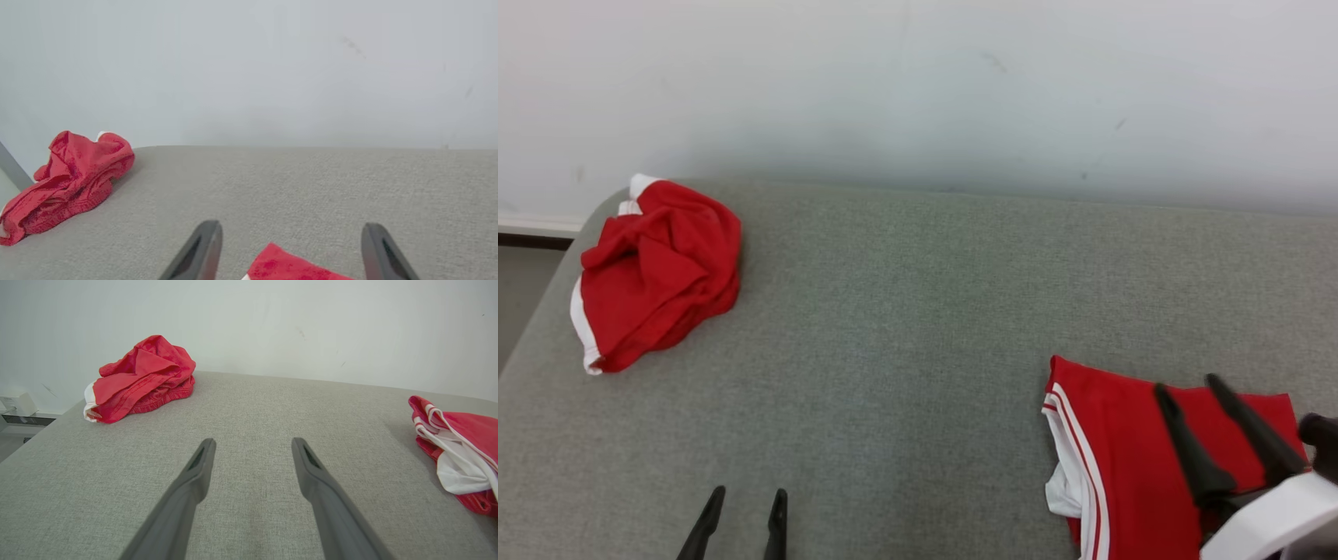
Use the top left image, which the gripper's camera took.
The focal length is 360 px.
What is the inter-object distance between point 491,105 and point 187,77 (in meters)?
0.520

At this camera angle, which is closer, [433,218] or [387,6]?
[433,218]

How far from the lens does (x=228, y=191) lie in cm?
38.9

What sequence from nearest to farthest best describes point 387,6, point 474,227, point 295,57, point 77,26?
point 474,227
point 387,6
point 295,57
point 77,26

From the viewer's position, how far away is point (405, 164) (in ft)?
1.131

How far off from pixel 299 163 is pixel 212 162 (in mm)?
122

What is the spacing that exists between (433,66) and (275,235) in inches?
13.64

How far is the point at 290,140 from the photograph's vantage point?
2.286ft

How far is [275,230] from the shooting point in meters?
0.307

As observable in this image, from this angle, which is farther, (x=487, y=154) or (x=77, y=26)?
(x=77, y=26)

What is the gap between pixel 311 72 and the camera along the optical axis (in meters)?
0.593

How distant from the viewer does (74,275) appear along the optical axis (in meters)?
0.353

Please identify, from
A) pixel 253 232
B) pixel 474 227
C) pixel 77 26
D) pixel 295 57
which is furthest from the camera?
pixel 77 26

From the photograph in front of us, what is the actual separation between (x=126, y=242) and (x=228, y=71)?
0.400 meters

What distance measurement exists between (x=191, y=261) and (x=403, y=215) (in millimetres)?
239

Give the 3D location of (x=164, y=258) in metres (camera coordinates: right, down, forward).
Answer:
(-0.076, 0.107, 0.325)

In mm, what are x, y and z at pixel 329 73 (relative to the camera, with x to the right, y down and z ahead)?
(128, -106, 574)

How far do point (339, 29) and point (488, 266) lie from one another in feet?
1.311

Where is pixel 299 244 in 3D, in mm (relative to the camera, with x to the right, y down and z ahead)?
(40, 85, 283)

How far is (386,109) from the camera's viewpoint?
55.3 cm

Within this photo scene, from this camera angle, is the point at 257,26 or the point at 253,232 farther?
the point at 257,26

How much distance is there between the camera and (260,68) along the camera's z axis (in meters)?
0.644

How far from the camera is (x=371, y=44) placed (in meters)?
0.513
